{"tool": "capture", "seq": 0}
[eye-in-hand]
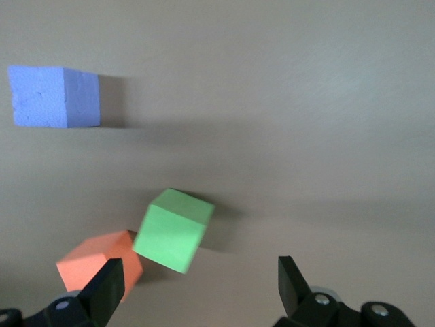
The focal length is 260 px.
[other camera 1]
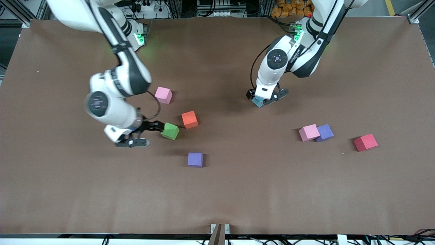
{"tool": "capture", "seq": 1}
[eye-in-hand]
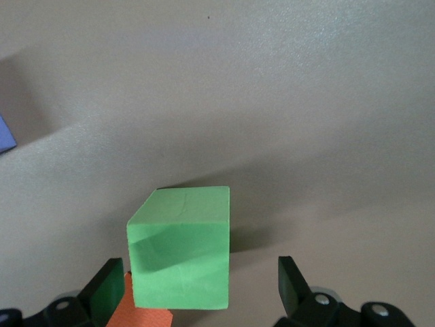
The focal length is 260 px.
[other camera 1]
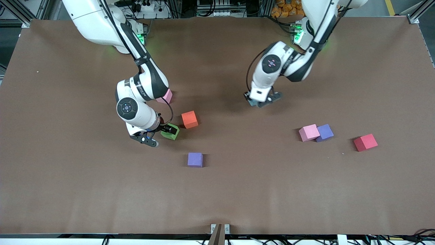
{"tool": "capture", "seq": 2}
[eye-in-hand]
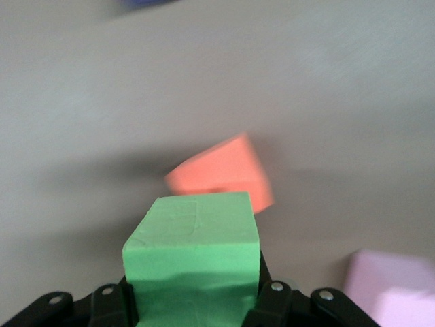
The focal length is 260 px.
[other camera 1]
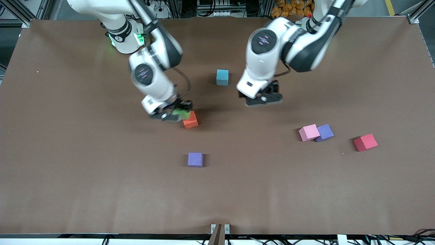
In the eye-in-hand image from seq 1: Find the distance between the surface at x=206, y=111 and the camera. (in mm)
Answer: about 188 mm
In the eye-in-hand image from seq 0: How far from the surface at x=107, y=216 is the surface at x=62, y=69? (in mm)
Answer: about 180 mm
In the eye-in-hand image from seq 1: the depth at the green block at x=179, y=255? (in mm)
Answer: about 142 mm
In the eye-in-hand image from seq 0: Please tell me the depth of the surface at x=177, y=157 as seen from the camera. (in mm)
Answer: about 307 mm
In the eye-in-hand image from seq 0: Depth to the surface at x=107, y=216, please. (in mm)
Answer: about 335 mm
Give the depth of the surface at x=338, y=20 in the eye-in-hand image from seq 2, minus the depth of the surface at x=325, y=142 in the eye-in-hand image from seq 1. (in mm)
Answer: 33 mm
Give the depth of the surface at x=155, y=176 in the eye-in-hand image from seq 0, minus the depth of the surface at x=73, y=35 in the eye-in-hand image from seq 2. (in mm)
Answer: 56 mm
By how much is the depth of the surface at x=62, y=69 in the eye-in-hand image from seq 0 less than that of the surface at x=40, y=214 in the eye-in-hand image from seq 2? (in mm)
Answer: 66 mm
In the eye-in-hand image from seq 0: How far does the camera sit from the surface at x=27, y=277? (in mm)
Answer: about 372 mm
